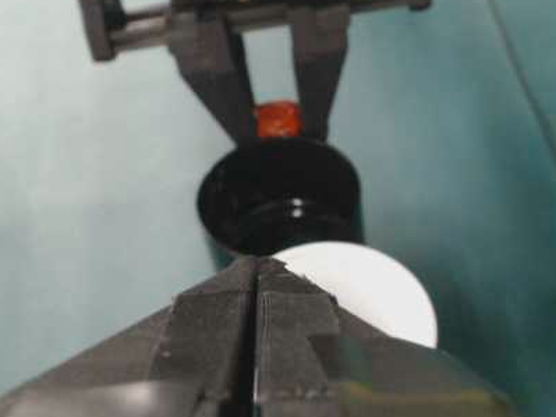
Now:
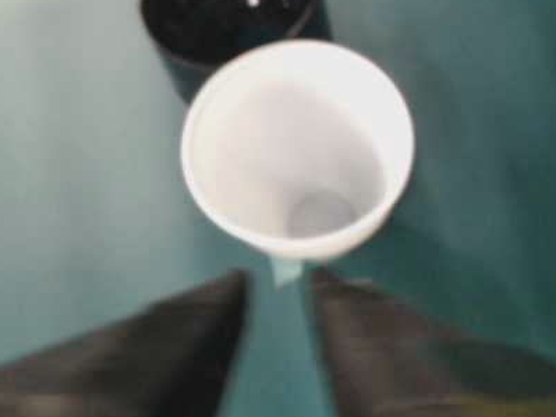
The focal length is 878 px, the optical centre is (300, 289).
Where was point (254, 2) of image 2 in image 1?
[299, 215]
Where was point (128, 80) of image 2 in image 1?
[175, 273]
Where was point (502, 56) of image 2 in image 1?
[519, 282]
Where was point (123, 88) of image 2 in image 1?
[169, 279]
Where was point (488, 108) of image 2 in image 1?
[505, 325]
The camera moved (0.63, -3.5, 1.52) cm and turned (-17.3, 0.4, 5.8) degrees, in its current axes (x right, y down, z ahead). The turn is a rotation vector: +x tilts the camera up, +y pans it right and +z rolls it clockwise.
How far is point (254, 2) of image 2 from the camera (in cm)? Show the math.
Match in image 1: (299, 215)
Lens distortion: small
Without the rotation = (299, 215) rotated by (17.3, -0.4, -5.8) degrees = (270, -66)
Parallax in y = -66 - 2 = -68 px
Pixels from centre = -66 - 289 = -355 px
Depth = (focal length * move down - pixels from centre * move ahead) / parallax = (878 * (-3.5) - (-355) * 1.52) / (-68) = (-3073 - (-539.6)) / (-68) = -2533.4 / (-68) = 37.3 cm
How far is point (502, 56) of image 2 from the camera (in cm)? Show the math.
Match in image 1: (519, 282)
Lens distortion: small
Without the rotation = (519, 282) rotated by (17.3, -0.4, -5.8) degrees = (508, -15)
Parallax in y = -15 - 56 = -71 px
Pixels from centre = -15 - 289 = -304 px
Depth = (focal length * move down - pixels from centre * move ahead) / parallax = (878 * (-3.5) - (-304) * 1.52) / (-71) = (-3073 - (-462.08)) / (-71) = -2610.92 / (-71) = 36.8 cm
